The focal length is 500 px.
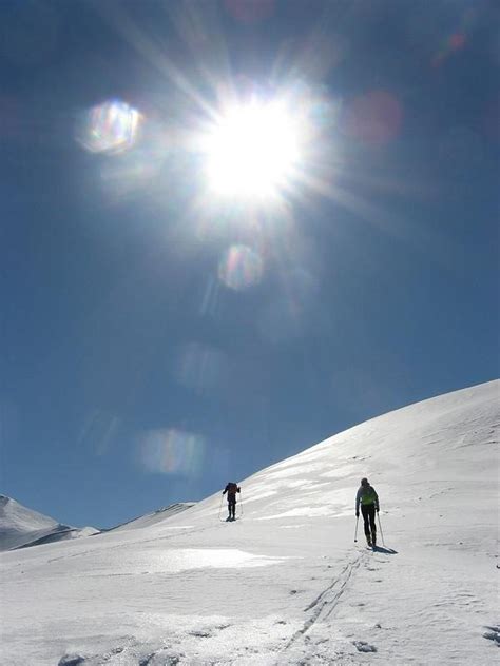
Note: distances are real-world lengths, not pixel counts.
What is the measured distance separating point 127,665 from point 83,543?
55.4ft

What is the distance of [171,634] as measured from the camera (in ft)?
16.3

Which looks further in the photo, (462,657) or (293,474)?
(293,474)

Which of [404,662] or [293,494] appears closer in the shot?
[404,662]

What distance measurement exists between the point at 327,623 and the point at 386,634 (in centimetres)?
64

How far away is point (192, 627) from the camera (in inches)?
205

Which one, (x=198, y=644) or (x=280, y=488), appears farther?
(x=280, y=488)

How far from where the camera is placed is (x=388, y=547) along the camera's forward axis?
449 inches

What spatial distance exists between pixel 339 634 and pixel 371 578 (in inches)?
117

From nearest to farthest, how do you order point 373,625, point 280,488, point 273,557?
point 373,625
point 273,557
point 280,488

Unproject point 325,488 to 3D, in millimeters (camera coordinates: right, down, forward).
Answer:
(3607, 7441, 24000)

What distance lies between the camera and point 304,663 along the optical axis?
14.0 ft

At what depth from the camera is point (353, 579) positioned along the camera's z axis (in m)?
7.49

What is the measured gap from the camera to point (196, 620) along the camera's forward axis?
5.46 metres

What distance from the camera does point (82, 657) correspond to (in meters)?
4.42

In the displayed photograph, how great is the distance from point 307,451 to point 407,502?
25613 millimetres

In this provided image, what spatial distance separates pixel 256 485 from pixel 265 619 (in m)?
28.6

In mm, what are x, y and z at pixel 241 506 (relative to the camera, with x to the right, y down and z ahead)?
(-459, 8892, 25719)

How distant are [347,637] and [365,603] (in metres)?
1.32

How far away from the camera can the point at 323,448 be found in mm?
41875

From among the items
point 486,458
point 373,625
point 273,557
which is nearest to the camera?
point 373,625

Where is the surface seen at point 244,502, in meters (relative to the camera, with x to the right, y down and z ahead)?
(-0.32, 9.26, 27.45)

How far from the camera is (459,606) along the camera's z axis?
229 inches
